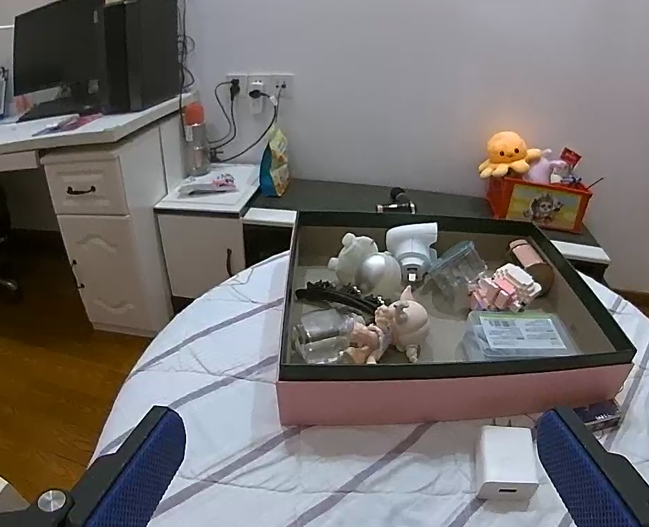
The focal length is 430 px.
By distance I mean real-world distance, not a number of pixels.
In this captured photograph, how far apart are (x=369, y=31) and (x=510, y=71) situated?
0.503 meters

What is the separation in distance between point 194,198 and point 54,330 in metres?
0.774

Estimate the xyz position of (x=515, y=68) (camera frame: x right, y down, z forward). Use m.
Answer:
(0.641, -0.683, 1.255)

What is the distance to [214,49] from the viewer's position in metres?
1.372

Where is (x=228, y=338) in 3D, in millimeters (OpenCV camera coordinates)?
(-85, 65, 364)

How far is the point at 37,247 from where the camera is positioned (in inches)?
75.45

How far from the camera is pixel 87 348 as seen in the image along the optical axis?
132.8cm

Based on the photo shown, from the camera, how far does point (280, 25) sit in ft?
4.284

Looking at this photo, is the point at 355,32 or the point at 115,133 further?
the point at 355,32

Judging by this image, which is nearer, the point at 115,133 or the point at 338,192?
the point at 115,133

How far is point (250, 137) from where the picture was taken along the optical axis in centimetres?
151.1

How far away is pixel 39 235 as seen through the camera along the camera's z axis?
191.4 cm

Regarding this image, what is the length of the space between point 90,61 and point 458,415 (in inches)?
63.95

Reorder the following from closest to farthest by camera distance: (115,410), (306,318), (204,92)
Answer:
(115,410), (306,318), (204,92)

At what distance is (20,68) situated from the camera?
1.292 meters

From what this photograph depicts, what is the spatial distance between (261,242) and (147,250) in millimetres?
371

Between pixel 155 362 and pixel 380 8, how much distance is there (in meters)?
1.333

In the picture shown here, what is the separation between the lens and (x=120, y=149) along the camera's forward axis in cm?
105.2

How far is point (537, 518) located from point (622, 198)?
1.648 metres

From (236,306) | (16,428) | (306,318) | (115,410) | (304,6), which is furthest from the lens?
(304,6)

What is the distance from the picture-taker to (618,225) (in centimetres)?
145.4

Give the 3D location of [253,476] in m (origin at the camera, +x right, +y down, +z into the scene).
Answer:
(-0.048, 0.136, 0.249)

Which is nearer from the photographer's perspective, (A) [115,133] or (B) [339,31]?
(A) [115,133]
